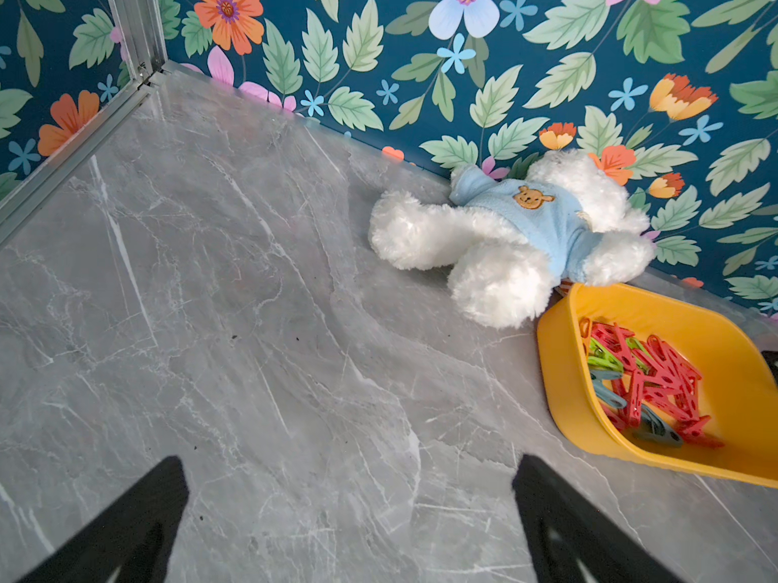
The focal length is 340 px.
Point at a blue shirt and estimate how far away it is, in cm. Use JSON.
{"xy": [537, 205], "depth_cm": 33.6}
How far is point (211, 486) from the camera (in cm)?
24.5
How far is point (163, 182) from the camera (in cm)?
35.4
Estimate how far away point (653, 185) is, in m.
0.438
